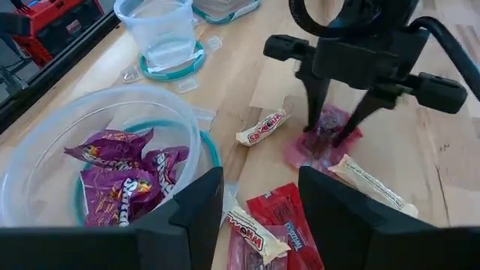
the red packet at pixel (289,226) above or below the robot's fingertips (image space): below
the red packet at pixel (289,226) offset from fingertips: right 0.036 meters, down 0.108 meters, forward 0.096 meters
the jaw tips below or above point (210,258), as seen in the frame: above
